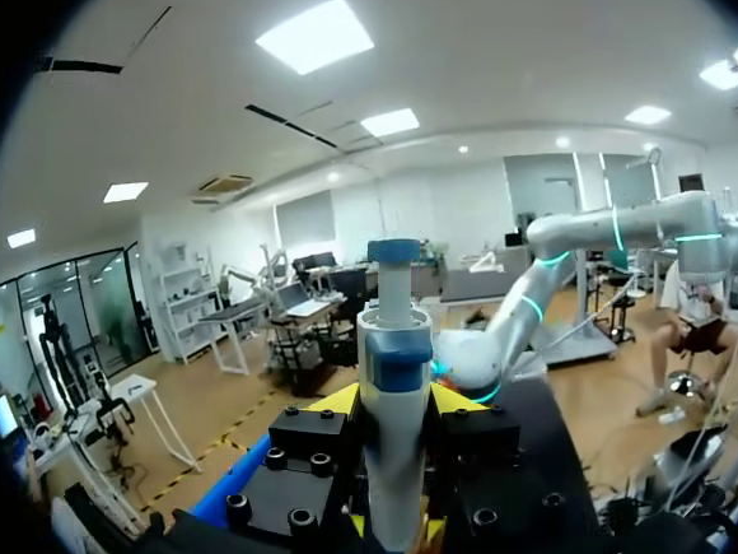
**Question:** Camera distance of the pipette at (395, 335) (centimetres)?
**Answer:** about 8.3 cm

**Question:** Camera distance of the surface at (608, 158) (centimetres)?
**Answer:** about 362.5 cm

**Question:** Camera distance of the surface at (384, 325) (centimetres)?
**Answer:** about 8.7 cm

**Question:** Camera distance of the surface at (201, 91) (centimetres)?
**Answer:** about 134.5 cm

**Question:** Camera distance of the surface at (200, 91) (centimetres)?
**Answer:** about 133.4 cm

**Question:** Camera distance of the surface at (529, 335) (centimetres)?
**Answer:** about 47.5 cm

